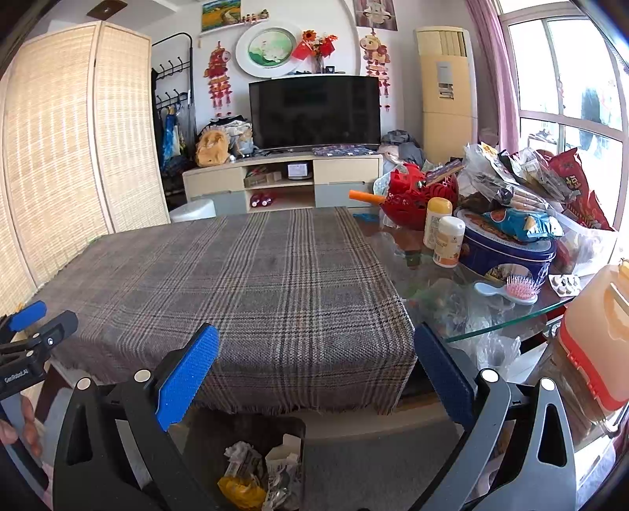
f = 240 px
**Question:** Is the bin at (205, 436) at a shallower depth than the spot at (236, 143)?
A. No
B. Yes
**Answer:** B

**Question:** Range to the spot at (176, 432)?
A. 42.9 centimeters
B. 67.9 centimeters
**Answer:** A

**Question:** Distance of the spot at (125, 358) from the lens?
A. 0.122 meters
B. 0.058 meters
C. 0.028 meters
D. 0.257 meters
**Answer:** D

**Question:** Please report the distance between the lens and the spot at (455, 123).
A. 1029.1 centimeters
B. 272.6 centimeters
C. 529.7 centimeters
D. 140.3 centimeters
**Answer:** D

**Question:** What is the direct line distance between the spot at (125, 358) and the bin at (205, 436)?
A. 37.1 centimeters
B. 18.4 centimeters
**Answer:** B

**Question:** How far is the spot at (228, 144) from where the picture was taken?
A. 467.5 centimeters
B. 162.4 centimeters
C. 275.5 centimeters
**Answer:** B

